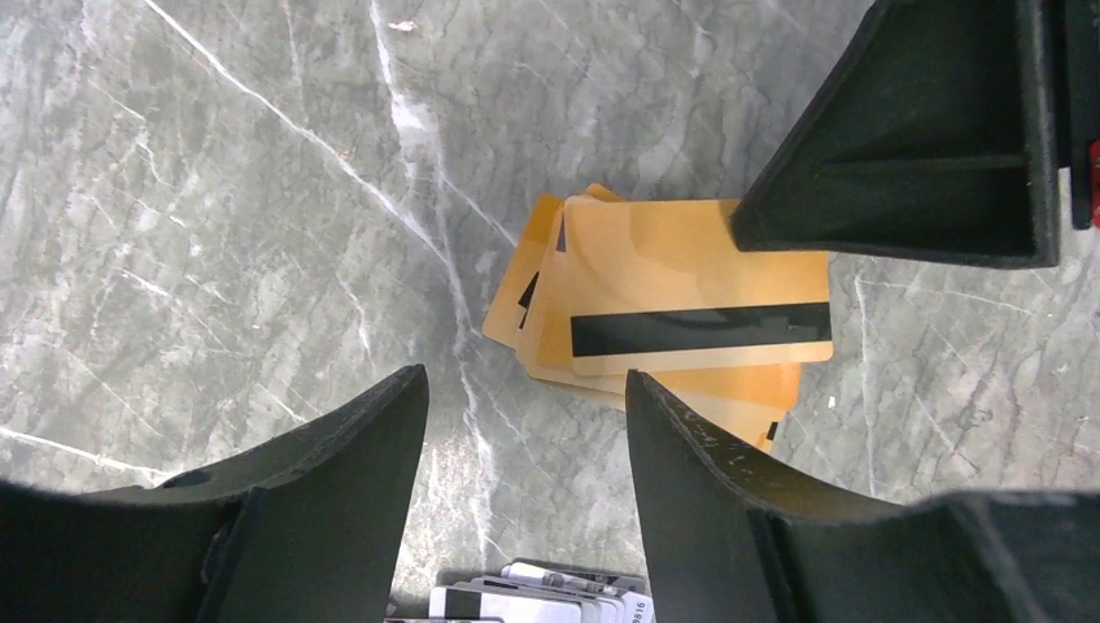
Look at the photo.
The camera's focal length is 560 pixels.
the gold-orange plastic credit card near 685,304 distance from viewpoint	18 centimeters
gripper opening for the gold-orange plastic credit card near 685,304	5 centimeters
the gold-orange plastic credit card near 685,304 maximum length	8 centimeters
